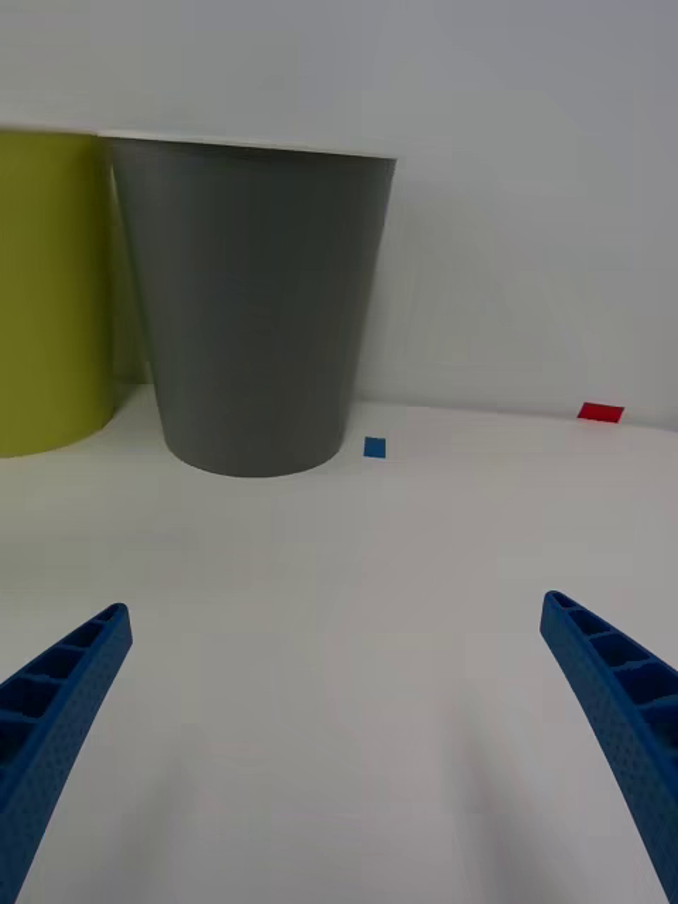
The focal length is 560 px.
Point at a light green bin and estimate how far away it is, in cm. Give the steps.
Location: (54, 290)
Edge pixels: (56, 133), (56, 447)
Span in the image = 447 - 133 = 314 px
Actual span ≈ 22.6 cm
Distance = focal length · actual span / span in the image = 560 · 22.6 / 314 = 40.3 cm
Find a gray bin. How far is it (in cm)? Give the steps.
Location: (256, 318)
Edge pixels: (226, 474), (252, 148)
Span in the image = √((252 - 226)² + (474 - 148)²) = 327 px
Actual span ≈ 22.8 cm
Distance = focal length · actual span / span in the image = 560 · 22.8 / 327 = 39.0 cm
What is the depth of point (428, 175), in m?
0.476
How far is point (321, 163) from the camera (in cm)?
32.0
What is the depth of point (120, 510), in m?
0.381
